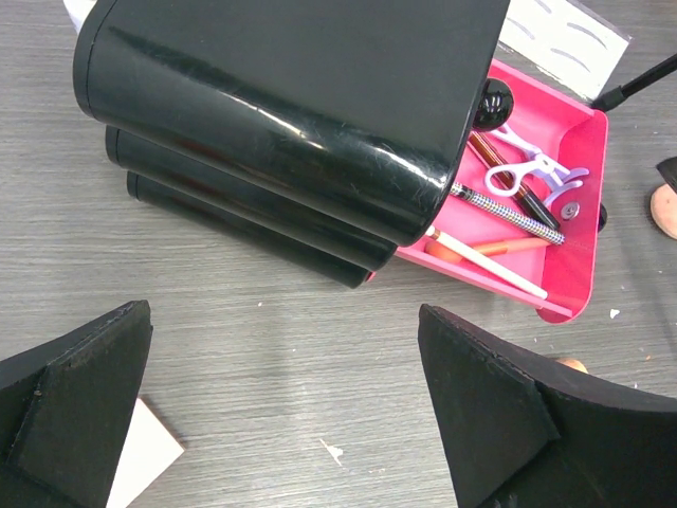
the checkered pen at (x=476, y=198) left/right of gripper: Right
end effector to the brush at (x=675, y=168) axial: 0.199 metres
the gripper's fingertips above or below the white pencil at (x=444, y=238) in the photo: Below
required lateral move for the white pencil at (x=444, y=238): Right
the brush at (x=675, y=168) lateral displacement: Right: 0.305 metres
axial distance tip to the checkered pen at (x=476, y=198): 0.167 metres
